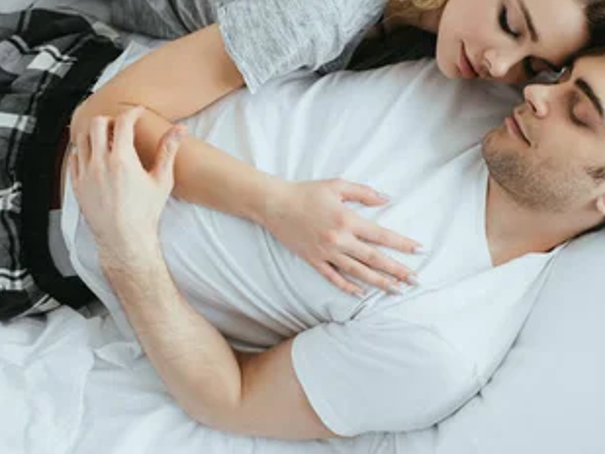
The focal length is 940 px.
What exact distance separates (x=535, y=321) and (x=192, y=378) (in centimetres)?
40

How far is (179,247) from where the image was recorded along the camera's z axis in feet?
3.76

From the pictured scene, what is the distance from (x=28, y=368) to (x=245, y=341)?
27 centimetres

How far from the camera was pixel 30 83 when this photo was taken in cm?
124

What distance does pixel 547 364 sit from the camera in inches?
40.0

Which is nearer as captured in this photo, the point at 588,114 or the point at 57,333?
the point at 588,114

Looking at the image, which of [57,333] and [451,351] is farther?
[57,333]

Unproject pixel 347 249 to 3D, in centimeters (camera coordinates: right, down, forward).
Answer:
(5, 2, 104)

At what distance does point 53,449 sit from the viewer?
1.09m

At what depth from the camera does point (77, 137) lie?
1.14 metres

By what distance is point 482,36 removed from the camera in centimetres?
109

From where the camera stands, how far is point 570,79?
1.06 meters

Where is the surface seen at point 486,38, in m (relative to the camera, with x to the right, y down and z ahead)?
(0.22, -0.22, 1.09)

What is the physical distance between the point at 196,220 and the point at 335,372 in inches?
10.0

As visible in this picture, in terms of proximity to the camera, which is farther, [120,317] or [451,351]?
[120,317]

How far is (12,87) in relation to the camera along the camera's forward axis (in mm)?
1239

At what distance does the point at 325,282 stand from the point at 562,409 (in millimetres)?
292

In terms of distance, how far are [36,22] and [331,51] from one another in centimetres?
43

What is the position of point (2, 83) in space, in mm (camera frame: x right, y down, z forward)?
(-390, -188, 1245)

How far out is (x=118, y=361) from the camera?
3.95 ft

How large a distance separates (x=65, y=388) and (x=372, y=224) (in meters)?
0.42
